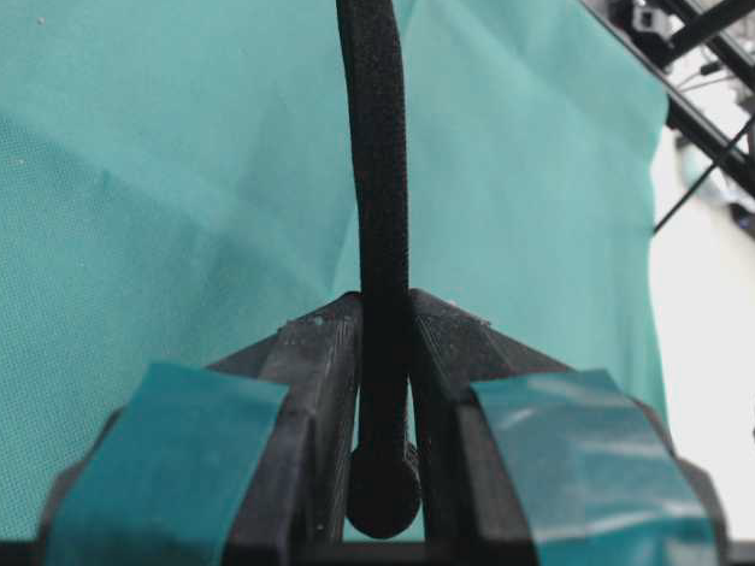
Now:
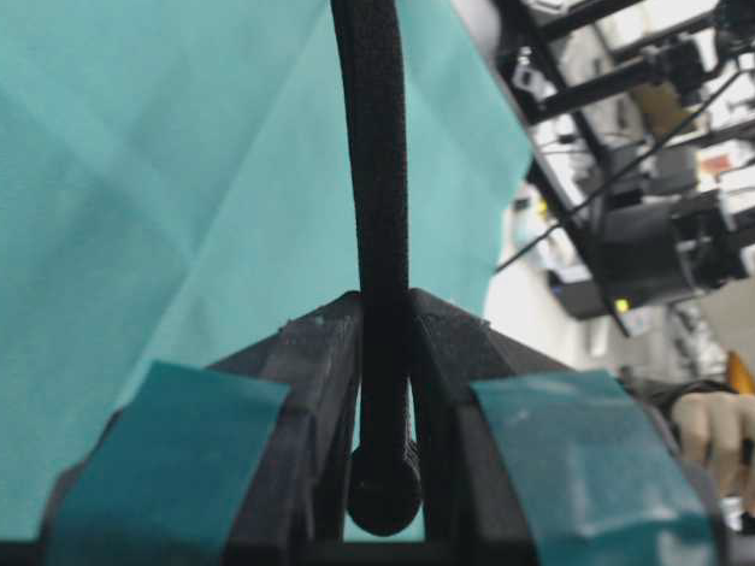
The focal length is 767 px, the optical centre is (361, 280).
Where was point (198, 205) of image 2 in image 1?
[323, 240]
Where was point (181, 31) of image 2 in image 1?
[274, 77]
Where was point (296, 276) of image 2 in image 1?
[436, 286]
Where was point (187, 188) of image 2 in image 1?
[309, 227]
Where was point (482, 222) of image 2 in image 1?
[626, 183]
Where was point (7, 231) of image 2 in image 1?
[150, 310]
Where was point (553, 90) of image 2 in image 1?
[680, 24]
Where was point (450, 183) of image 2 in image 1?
[583, 152]
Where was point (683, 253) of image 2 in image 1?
out of view
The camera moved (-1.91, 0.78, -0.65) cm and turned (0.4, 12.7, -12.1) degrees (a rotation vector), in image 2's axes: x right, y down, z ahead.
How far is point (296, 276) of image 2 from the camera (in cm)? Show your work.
Same point in image 1: (436, 286)
Lens distortion: small
With the camera's turn undone = (436, 286) rotated by (-0.4, -12.7, 12.1) degrees = (263, 289)
Parallax in x = 263 - 296 = -33 px
Pixels from centre = 263 - 361 = -98 px
Depth = (focal length * move right - pixels from centre * move ahead) / parallax = (767 * (-1.91) - (-98) * (-0.65)) / (-33) = (-1464.97 - 63.7) / (-33) = -1528.67 / (-33) = 46.3 cm
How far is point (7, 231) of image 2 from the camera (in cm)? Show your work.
Same point in image 1: (150, 310)
Lens distortion: small
With the camera's turn undone = (150, 310) rotated by (-0.4, -12.7, 12.1) degrees = (-49, 250)
Parallax in x = -49 - 7 = -56 px
Pixels from centre = -49 - 361 = -410 px
Depth = (focal length * move right - pixels from centre * move ahead) / parallax = (767 * (-1.91) - (-410) * (-0.65)) / (-56) = (-1464.97 - 266.5) / (-56) = -1731.47 / (-56) = 30.9 cm
